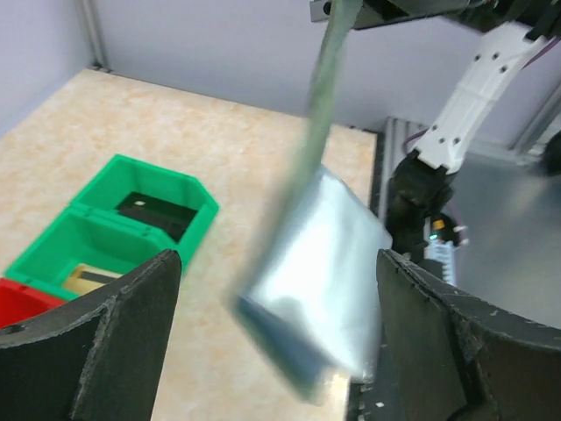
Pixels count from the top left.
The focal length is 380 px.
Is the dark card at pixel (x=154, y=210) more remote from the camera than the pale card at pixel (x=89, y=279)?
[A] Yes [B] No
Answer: A
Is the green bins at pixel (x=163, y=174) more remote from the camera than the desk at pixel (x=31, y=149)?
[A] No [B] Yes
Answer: A
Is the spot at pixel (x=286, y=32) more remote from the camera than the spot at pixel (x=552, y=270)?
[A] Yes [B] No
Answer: A
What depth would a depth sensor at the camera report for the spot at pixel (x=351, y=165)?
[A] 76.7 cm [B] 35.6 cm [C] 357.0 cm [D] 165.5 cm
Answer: A
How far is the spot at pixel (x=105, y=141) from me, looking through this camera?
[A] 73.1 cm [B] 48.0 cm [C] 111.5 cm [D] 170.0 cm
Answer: A
